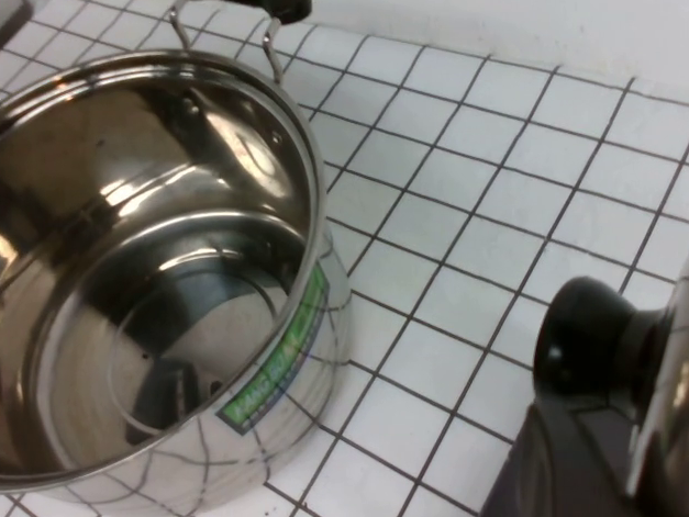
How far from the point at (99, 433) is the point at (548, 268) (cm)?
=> 28.2 cm or so.
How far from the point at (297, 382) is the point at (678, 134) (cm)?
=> 30.3 cm or so.
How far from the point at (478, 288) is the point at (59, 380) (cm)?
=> 25.6 cm or so.
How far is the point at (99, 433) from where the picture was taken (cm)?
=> About 38.5 cm.
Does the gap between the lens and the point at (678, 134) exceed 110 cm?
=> No
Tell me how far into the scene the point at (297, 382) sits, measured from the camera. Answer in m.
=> 0.310 m, roughly.
